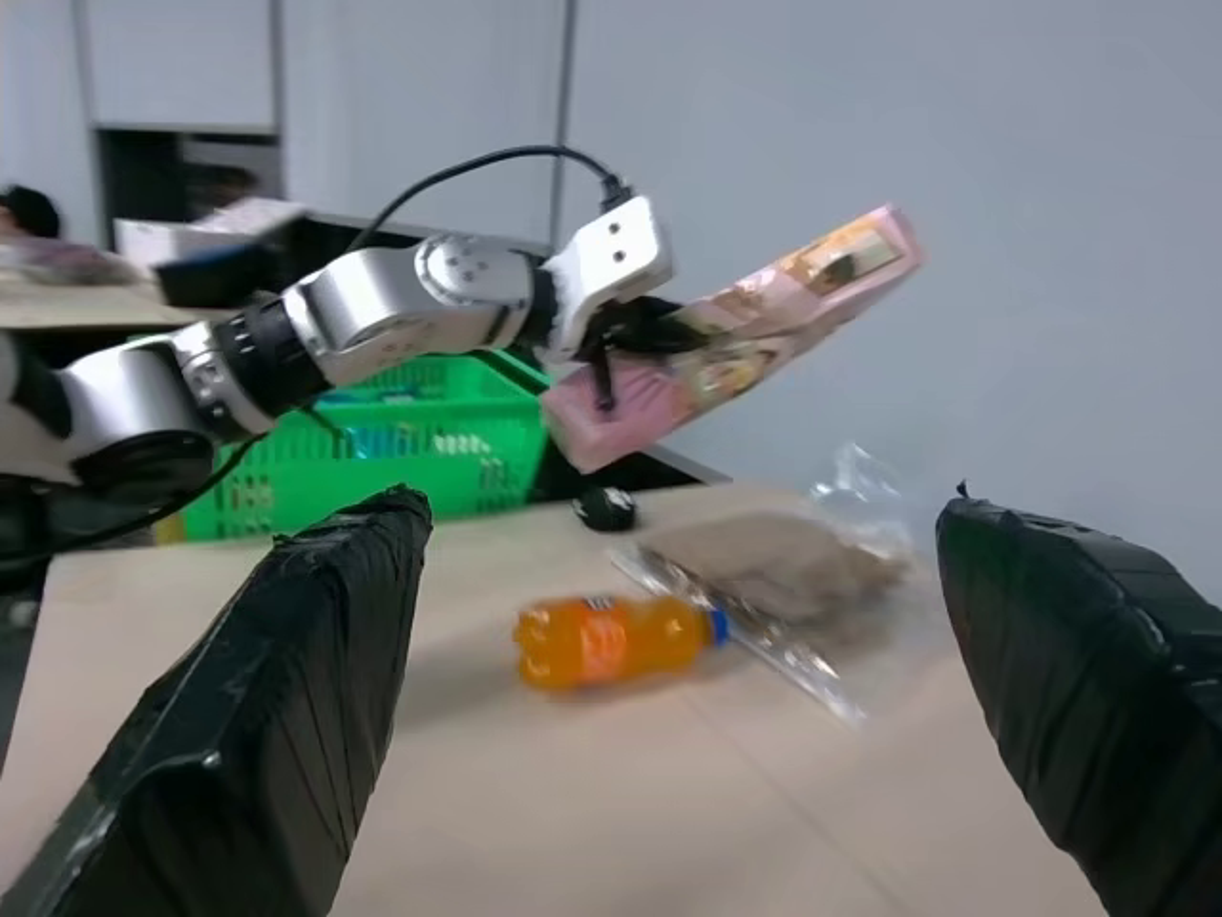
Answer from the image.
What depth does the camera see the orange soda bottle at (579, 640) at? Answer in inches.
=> Estimated at 19.1 in.
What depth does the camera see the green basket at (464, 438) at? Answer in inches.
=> Estimated at 30.0 in.
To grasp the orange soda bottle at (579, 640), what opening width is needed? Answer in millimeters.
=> I'd estimate 54 mm.
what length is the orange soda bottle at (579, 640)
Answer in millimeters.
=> Looks like 149 mm.
